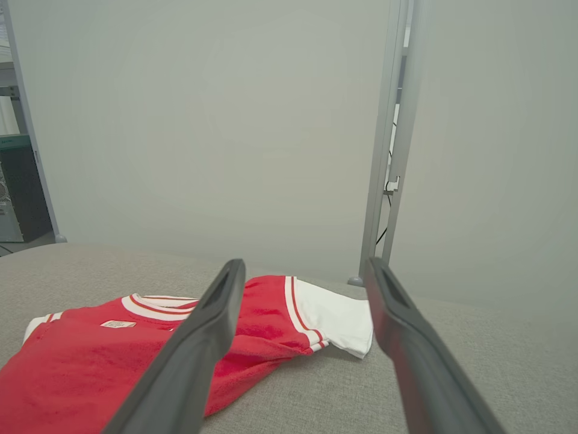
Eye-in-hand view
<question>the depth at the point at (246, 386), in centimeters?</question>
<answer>24.5 cm or so.</answer>
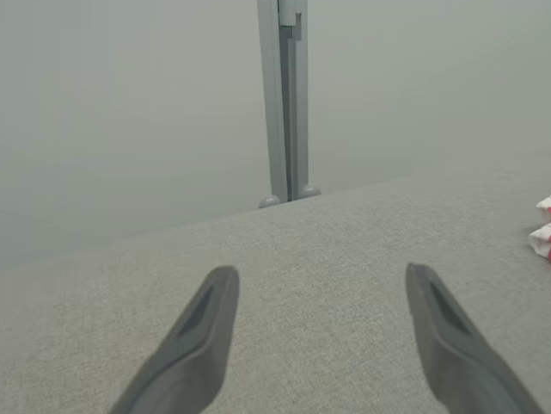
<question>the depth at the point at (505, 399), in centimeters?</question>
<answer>6.0 cm or so.</answer>
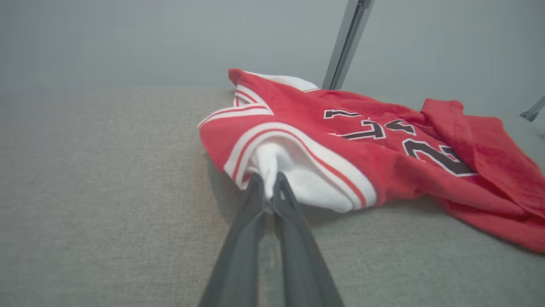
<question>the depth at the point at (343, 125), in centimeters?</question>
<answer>23.1 cm or so.</answer>
